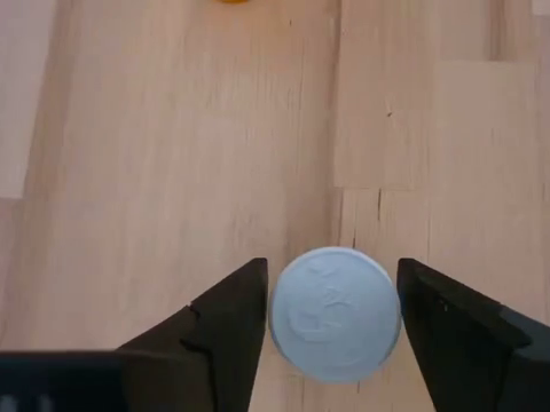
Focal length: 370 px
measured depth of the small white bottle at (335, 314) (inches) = 3.5
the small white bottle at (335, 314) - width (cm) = 3.2
